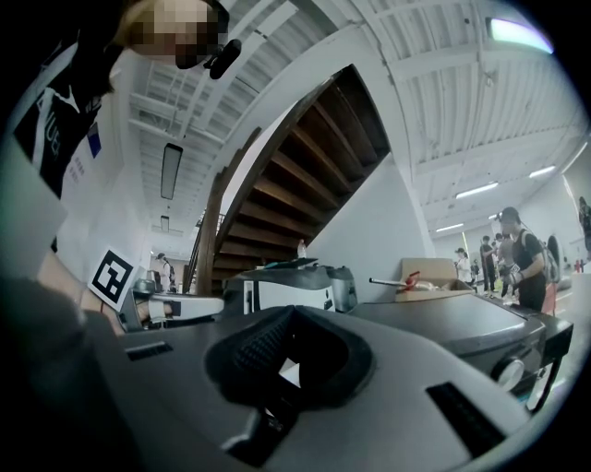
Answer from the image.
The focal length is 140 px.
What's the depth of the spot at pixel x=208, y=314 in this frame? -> 0.15 m
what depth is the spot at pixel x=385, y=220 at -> 1.53 m
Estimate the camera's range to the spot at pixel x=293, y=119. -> 0.88 m
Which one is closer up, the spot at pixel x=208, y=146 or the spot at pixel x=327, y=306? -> the spot at pixel x=327, y=306
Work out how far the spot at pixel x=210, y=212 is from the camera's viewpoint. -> 1.47 m
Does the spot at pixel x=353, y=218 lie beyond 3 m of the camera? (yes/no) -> no
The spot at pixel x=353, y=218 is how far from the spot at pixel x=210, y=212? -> 1.80 m
